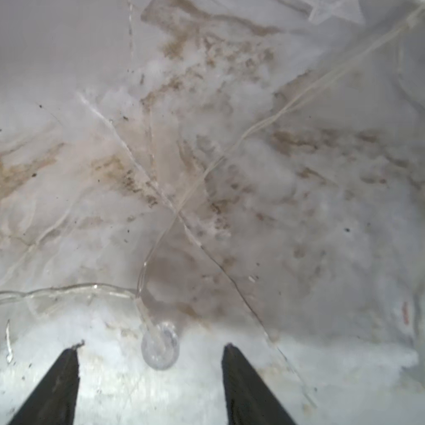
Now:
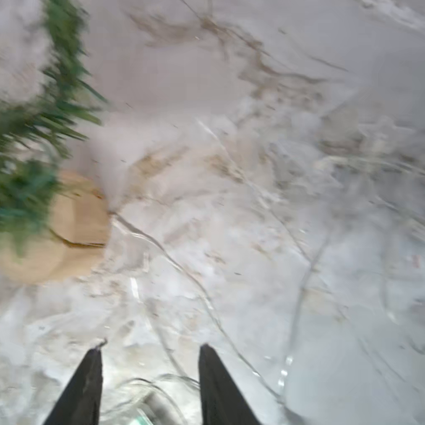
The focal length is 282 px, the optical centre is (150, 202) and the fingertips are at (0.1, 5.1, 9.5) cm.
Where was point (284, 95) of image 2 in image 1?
[216, 53]
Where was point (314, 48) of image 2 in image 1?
out of view
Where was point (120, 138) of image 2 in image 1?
out of view
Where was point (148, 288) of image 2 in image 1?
[15, 388]
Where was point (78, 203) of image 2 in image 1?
out of view
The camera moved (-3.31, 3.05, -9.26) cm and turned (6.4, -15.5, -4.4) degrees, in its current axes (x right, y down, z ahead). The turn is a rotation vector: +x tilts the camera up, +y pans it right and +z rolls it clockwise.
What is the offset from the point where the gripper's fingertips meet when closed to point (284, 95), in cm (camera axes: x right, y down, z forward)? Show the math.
Same point in image 1: (216, 53)
Lens distortion: small
Corrected for the turn = (216, 53) rotated by (-6.4, 15.5, 4.4) degrees = (309, 86)
Shift in x = 309 - 284 = 25 px
Pixels from centre = 309 - 150 = 159 px
Depth = (focal length * move right - pixels from centre * move ahead) / shift = (282 * (-3.31) - 159 * (-9.26)) / 25 = (-933.42 - (-1472.34)) / 25 = 538.92 / 25 = 21.6 cm
Right of the camera ~ 10.2 cm
Down from the camera ~ -7.7 cm
From the fingertips = (right, down, depth) - fingertips = (10.2, -7.7, 21.6) - (0.1, 5.1, 9.5) = (10.1, -12.8, 12.1) cm
If I closed now, would that point be between the fingertips? no
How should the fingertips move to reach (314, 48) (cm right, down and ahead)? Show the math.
Same point in image 1: out of view, so can't triangulate
Estimated depth ~ 20.7 cm
Right of the camera ~ 12.0 cm
Down from the camera ~ -10.6 cm
From the fingertips = (right, down, depth) - fingertips = (12.0, -10.6, 20.7) - (0.1, 5.1, 9.5) = (11.9, -15.7, 11.2) cm
If I closed now, would that point be between the fingertips? no
